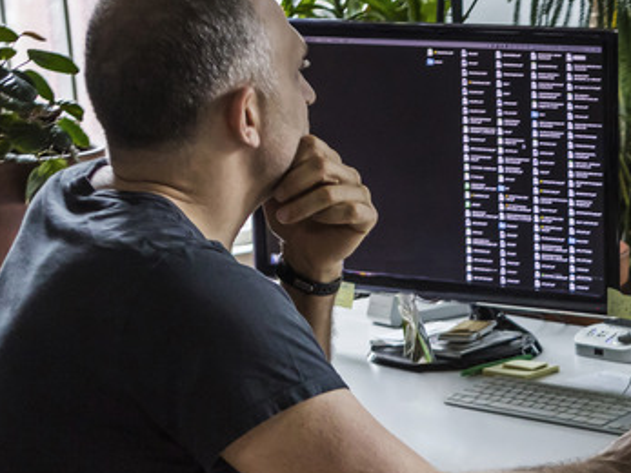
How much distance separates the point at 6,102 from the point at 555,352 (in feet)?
3.27

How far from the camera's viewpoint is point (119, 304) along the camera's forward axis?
49.8 inches

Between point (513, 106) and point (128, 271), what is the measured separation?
80cm

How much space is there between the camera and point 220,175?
1.42 meters

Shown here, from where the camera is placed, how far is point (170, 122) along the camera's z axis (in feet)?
4.49

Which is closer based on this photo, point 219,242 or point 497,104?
point 219,242

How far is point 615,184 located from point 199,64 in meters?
0.71

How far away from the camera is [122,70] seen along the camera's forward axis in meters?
1.36

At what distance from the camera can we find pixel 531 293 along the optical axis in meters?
1.96

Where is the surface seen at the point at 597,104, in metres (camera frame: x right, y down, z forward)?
(0.37, -0.17, 1.84)

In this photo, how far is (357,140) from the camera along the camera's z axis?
209 cm

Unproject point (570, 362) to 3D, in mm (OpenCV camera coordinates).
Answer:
(372, 185, 2062)

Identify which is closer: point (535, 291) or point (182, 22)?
point (182, 22)

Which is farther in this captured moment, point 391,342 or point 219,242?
point 391,342

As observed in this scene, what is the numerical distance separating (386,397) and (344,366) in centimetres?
19

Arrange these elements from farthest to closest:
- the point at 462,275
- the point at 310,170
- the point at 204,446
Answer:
1. the point at 462,275
2. the point at 310,170
3. the point at 204,446

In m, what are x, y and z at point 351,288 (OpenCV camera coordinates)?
(0.05, 0.08, 2.15)

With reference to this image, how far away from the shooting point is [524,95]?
1.90m

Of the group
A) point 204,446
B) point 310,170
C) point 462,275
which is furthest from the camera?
point 462,275

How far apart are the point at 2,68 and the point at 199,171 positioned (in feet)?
3.68

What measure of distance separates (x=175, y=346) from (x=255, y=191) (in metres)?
0.29

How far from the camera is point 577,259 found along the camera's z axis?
1901 millimetres

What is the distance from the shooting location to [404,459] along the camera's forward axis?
1.29 metres
